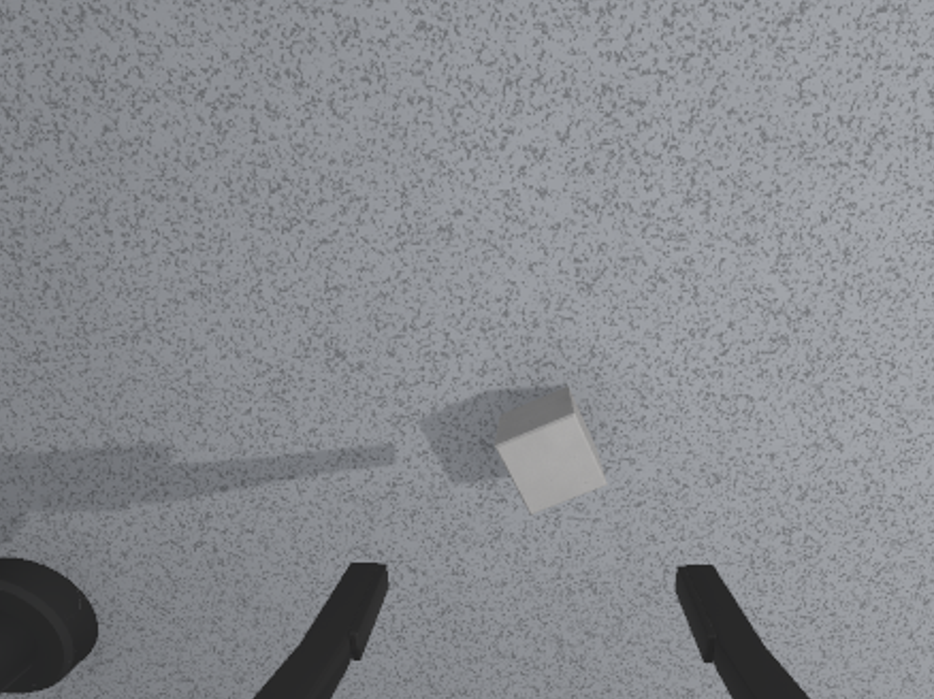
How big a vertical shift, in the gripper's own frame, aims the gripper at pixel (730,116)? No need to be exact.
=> up 16 cm
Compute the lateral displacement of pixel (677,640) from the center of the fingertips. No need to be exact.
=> right 10 cm
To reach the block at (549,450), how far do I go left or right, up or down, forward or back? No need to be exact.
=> right 1 cm / up 1 cm / forward 7 cm
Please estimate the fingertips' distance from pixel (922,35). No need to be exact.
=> 28 cm
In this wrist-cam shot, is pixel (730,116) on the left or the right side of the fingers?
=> right
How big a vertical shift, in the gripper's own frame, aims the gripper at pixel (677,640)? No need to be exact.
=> down 15 cm
